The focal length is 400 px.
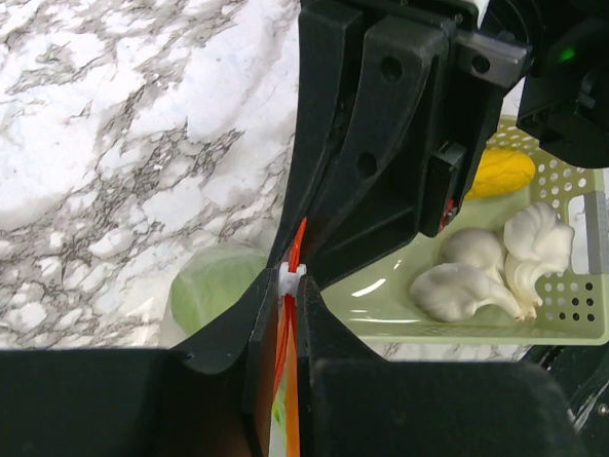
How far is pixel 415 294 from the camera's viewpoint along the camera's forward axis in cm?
38.5

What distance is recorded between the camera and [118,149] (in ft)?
1.263

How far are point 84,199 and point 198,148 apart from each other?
0.116 metres

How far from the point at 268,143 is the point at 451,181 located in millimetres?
283

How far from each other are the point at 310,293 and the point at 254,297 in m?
0.017

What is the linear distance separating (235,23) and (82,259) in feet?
0.940

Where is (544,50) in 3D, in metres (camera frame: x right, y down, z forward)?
(0.110, -0.081, 0.185)

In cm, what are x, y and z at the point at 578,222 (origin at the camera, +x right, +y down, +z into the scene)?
(29.5, -0.6, 42.9)

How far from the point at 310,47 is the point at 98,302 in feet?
1.047

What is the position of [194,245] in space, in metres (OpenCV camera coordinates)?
(-0.105, 0.017, 0.384)

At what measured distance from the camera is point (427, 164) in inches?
6.04

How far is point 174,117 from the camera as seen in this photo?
1.313ft

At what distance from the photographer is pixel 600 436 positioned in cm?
43.3

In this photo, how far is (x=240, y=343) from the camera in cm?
8.1

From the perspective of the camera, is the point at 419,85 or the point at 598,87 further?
the point at 598,87

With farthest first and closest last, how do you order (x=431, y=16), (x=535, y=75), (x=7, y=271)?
(x=7, y=271) > (x=535, y=75) > (x=431, y=16)

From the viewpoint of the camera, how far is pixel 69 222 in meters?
0.366

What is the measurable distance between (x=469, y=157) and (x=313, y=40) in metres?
0.075

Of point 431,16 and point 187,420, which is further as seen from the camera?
point 431,16

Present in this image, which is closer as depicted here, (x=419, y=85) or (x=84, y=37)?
(x=419, y=85)

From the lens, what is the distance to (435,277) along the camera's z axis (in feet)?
1.220

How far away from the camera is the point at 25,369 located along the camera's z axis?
3.2cm

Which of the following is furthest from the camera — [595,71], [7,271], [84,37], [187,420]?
[84,37]
